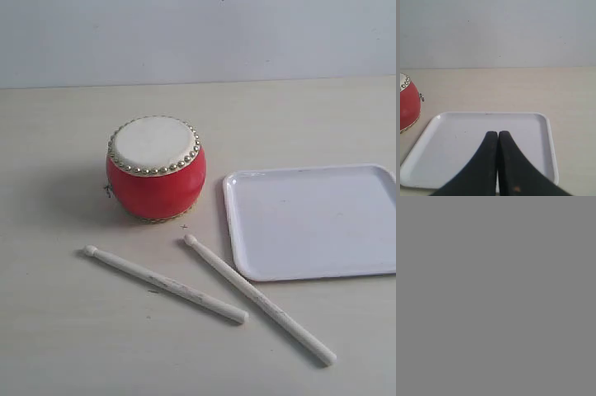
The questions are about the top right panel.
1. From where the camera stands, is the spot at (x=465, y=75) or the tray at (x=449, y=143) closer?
The tray at (x=449, y=143)
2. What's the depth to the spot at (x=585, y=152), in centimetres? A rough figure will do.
About 36 cm
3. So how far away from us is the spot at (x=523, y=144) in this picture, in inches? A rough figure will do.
About 15 in
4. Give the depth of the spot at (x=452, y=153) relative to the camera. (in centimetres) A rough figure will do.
About 38 cm
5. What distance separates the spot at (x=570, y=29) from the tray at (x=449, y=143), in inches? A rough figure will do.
About 18 in
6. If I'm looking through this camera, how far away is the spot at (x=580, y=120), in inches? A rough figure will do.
About 17 in
